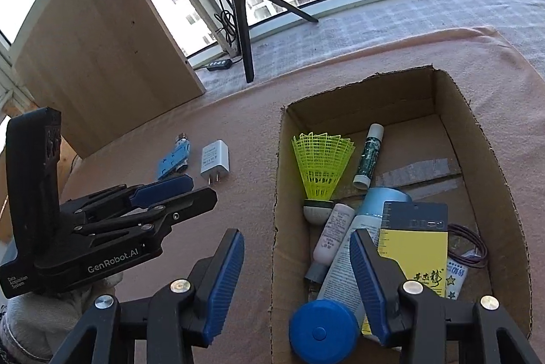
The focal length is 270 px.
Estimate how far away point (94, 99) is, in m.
0.512
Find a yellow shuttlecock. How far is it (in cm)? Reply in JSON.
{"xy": [321, 164], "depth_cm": 23.7}
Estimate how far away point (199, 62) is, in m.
0.585
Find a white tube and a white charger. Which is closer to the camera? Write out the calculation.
White tube: pixel (333, 234), depth ≈ 22.3 cm
White charger: pixel (215, 161), depth ≈ 33.8 cm
Comparison: 22.3 < 33.8
Closer to the camera: white tube
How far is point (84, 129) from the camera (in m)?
0.584
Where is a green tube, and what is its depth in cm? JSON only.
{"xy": [368, 156], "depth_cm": 25.5}
